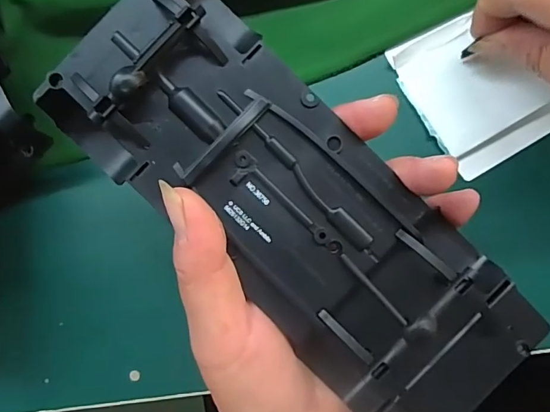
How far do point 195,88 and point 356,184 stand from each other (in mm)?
66

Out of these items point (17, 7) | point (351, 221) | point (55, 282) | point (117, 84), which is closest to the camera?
point (117, 84)

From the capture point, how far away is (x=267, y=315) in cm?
16.4

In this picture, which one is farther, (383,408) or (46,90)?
(383,408)

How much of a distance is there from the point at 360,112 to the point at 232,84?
0.149ft

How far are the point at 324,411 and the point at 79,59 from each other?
16.2 cm

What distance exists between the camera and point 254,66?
161 mm

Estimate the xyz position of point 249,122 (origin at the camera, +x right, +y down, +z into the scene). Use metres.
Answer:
(-0.009, -0.029, 0.157)

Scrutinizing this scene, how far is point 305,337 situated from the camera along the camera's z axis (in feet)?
0.555

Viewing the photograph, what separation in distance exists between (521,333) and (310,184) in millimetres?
98

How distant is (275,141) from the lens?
16.1cm

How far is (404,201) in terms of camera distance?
0.551 feet

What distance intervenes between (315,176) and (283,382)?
73mm

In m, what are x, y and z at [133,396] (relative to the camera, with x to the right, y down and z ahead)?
(-0.080, 0.108, 0.252)

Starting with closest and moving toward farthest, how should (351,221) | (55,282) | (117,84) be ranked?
(117,84), (351,221), (55,282)

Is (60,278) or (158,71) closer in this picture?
(158,71)

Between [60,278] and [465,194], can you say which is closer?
[465,194]

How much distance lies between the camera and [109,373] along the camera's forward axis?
0.812ft

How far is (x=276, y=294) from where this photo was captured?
16.5 cm

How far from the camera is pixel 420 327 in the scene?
0.156 m

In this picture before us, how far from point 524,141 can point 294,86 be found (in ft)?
0.402

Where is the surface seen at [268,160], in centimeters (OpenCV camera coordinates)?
(-0.3, -1.6, 16.3)

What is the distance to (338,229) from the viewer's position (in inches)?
6.51
